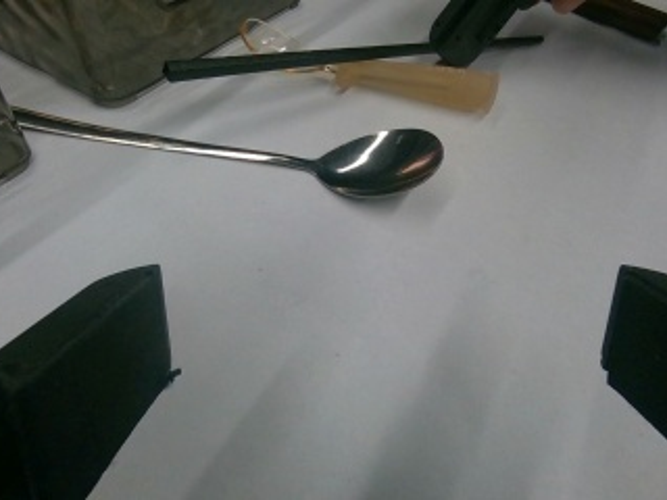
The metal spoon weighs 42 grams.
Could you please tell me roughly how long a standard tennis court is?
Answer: About 23.8 metres (78 feet)
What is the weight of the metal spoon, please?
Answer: 42 grams
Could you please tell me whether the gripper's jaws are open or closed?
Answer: The jaws are open.
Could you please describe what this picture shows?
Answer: A shiny metal spoon lies on a white surface between two dark gripper jaws, with a tan-handled object, a dark rod and part of a grey container behind it.
Along the viewing direction, how far away is the point at pixel (319, 57) (centimetres)? Just the number.
Answer: 20.2
